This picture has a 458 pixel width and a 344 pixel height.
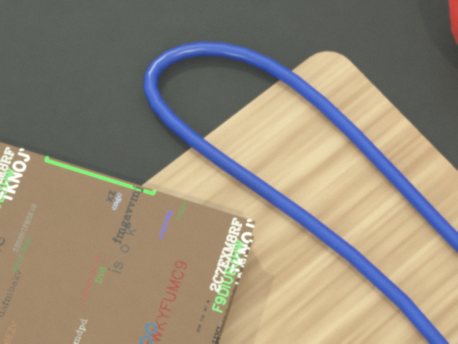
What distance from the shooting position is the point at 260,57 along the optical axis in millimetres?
400

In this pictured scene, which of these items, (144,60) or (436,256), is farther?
(144,60)

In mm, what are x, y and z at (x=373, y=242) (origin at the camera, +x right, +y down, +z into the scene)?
(54, 26, 379)

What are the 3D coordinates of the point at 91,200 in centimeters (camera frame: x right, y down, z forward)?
(-4.9, 1.0, 36.5)

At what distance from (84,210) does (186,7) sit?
0.333 ft

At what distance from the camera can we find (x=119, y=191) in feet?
1.201

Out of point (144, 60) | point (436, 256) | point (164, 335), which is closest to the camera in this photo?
point (164, 335)

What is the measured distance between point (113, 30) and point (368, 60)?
0.337 feet

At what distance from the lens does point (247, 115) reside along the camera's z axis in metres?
0.397

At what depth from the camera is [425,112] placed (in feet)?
1.310

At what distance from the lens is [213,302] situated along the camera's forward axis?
352mm

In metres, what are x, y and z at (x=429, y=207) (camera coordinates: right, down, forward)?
(0.074, 0.013, 0.379)

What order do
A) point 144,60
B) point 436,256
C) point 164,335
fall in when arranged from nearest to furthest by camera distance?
point 164,335
point 436,256
point 144,60

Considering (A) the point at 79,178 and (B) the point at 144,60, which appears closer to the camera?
(A) the point at 79,178

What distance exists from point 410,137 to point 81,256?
134 millimetres

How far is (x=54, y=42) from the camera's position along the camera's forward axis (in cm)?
40.9

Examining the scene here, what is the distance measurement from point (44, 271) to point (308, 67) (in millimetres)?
132

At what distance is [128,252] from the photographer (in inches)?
14.09

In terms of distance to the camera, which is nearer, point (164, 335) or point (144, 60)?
point (164, 335)

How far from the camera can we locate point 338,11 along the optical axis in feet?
1.362

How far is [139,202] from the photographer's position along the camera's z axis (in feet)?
1.196

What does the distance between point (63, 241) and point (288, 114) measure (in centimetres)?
10.1

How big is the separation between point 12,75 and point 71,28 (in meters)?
0.031
